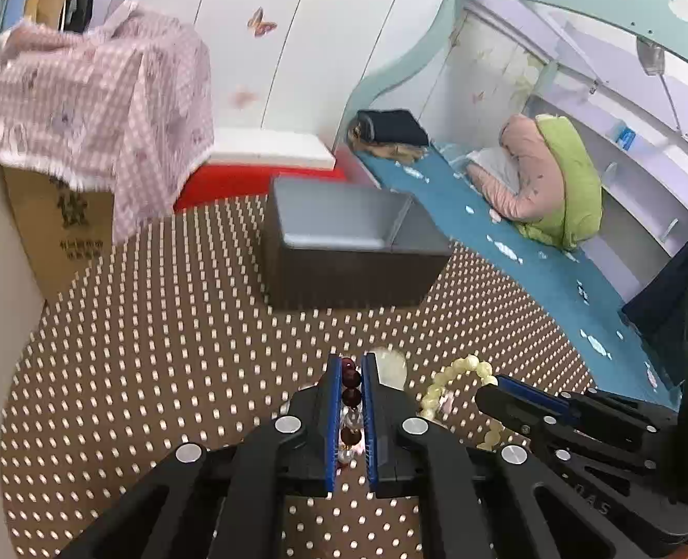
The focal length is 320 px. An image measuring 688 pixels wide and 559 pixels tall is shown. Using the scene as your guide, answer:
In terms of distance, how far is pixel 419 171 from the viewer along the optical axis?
1.384 m

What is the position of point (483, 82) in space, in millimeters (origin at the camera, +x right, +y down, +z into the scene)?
(790, -1137, 1469)

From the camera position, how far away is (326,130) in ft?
4.862

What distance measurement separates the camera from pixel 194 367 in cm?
19.4

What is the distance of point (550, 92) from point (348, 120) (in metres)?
1.358

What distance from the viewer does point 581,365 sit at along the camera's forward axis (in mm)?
309

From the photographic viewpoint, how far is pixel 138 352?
186 mm

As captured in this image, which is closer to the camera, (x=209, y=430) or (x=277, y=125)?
(x=209, y=430)

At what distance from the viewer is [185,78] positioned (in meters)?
0.760

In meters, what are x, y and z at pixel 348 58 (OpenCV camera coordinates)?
(0.012, -1.010, 1.221)

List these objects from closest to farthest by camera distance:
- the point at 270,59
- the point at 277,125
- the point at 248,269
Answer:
the point at 248,269, the point at 270,59, the point at 277,125

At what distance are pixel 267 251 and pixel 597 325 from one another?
126.5 centimetres

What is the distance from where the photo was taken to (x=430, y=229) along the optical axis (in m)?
0.286

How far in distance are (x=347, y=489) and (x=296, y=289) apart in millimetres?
144

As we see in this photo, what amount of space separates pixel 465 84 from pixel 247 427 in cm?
188.5

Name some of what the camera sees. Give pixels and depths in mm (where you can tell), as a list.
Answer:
- brown dotted table (170,338): 203 mm
- red bead bracelet (350,380)

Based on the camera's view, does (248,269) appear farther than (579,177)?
No

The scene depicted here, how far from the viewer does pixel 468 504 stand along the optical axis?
4.5 centimetres
